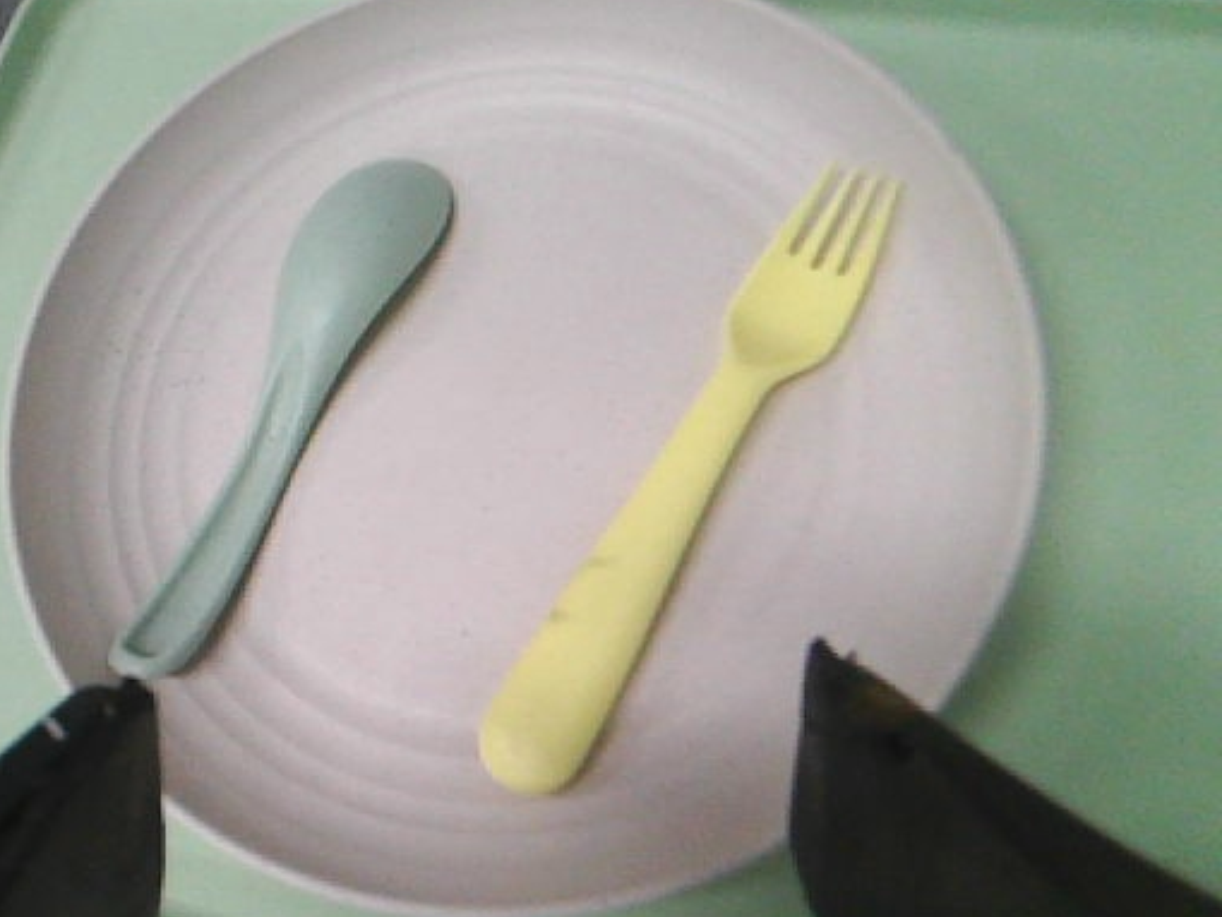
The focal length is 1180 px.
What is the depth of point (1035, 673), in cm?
23.8
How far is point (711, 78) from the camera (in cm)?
29.1
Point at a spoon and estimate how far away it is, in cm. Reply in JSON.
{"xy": [298, 385], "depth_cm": 28.6}
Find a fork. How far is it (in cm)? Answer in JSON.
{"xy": [695, 481], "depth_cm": 25.9}
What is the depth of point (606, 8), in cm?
29.8
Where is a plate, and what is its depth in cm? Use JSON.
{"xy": [526, 406], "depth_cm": 28.1}
